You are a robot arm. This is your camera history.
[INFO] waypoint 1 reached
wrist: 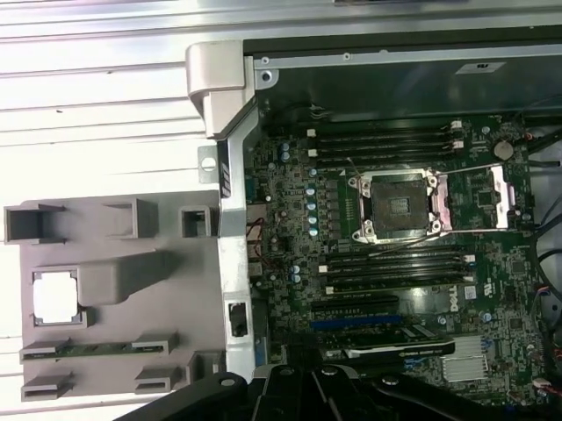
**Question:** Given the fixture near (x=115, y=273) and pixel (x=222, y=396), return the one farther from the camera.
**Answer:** fixture near (x=115, y=273)

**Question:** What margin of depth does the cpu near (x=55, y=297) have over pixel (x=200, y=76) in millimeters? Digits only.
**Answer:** 137

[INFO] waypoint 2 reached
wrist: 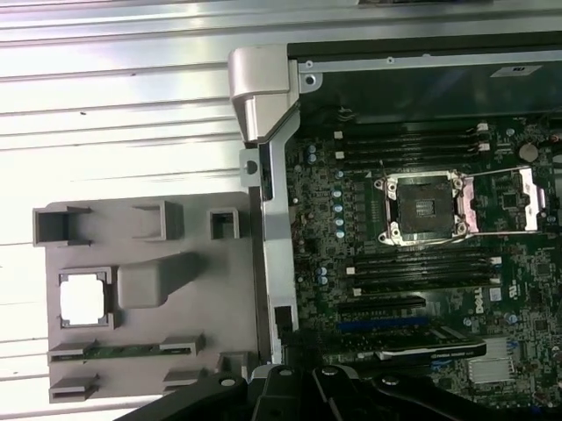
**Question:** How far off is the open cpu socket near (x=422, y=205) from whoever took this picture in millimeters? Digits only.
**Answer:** 359

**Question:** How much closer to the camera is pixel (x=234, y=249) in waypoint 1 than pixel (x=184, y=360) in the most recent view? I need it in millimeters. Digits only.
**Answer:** 157

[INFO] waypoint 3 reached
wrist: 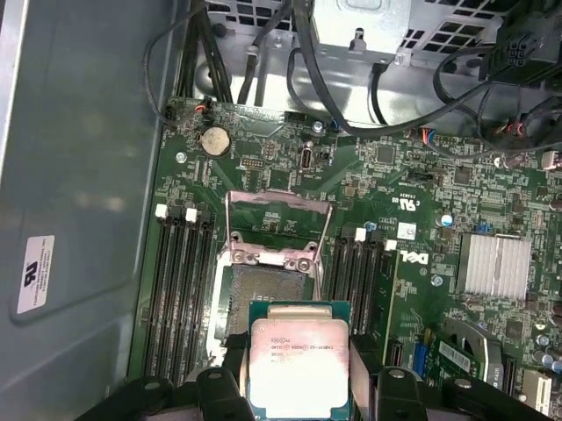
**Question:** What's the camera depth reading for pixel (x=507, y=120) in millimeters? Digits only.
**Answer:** 270

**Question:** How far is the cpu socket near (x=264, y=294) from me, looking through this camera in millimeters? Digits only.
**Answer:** 248

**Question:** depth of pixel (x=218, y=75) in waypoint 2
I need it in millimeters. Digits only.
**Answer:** 381

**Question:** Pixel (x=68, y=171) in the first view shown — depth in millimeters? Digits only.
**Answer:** 373

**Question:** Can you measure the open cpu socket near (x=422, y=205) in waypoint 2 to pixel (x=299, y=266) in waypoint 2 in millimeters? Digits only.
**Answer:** 143

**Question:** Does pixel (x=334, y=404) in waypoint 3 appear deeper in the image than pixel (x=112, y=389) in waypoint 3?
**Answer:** Nope.

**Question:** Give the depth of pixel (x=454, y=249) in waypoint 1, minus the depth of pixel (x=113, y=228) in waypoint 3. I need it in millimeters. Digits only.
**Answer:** 150

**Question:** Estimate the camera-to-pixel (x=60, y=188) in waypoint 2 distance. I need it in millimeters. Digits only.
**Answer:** 372

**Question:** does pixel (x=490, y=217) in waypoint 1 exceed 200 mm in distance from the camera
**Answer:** Yep.

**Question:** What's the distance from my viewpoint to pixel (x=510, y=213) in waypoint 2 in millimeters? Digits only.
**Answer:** 363

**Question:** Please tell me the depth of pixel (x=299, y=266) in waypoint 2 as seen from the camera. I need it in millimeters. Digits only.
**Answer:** 354

